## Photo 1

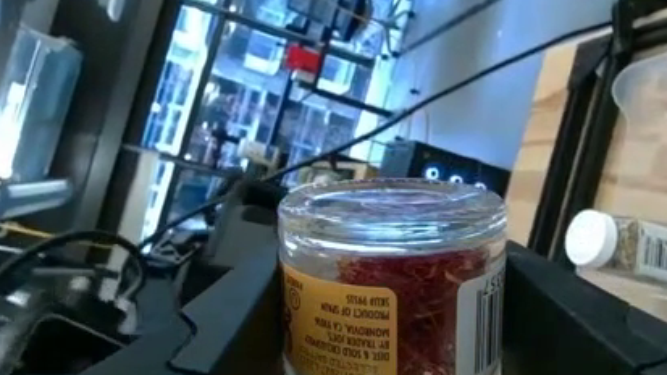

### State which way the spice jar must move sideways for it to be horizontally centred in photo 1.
left

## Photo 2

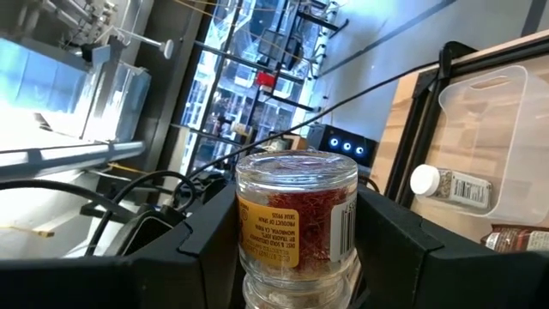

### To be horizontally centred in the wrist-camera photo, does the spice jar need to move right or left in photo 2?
left

